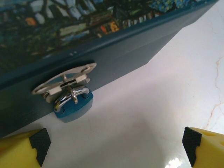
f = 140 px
Report the depth value at pixel (111,126). Roughly is fine. Spell it out. Answer: four inches
Is the separation between pixel (188,125) and the camera under 2.3 inches? Answer: no
From where this photo was taken, how far away is pixel (22,151)? Roughly is fine. Spell it out. Answer: three inches
